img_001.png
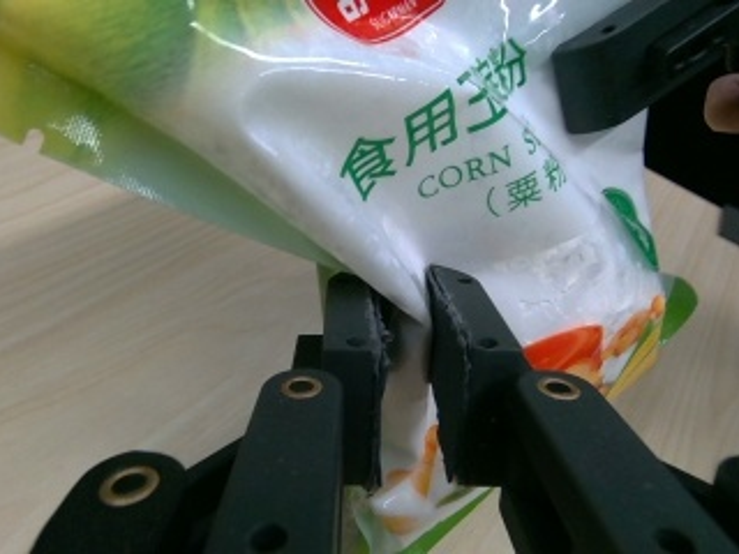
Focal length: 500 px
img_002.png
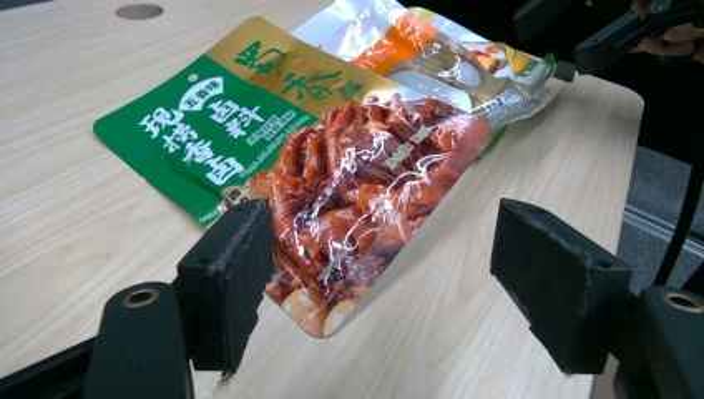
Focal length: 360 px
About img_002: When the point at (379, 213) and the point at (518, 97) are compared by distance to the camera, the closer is the point at (379, 213).
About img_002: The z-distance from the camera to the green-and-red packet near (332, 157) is 222mm.
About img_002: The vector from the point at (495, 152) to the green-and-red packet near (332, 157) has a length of 145mm.
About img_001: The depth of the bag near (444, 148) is 91mm.
